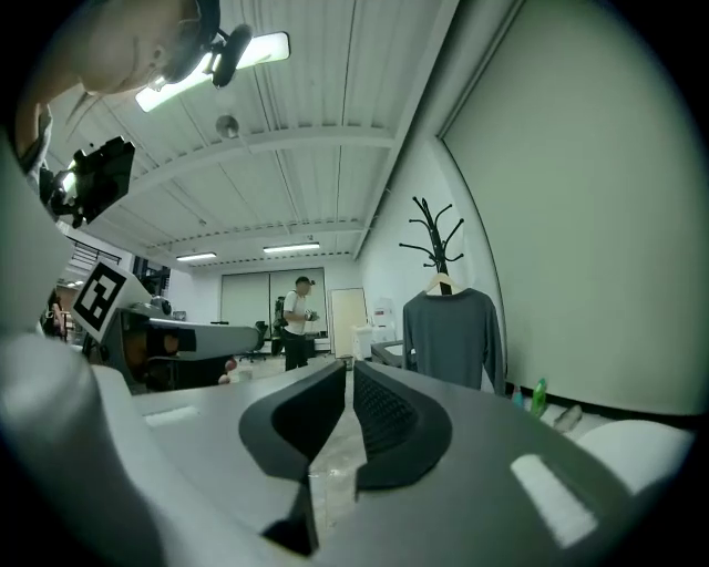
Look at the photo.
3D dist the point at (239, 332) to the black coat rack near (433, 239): 99.1 centimeters
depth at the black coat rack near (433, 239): 89.7 centimeters
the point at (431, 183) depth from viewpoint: 127.4 centimeters
